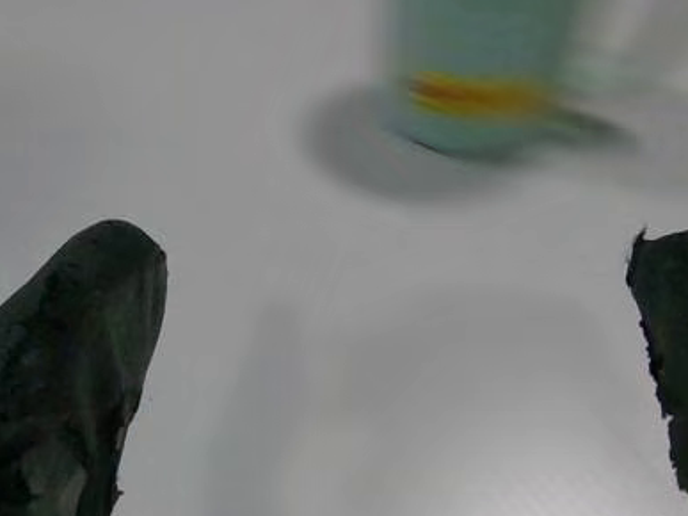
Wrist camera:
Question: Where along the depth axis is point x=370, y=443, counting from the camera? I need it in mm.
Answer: 188 mm

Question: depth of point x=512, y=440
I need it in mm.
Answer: 188 mm

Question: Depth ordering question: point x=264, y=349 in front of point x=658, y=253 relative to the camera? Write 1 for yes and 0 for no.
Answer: 0

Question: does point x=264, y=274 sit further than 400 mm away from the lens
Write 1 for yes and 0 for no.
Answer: 0

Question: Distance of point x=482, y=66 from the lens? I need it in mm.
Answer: 237 mm

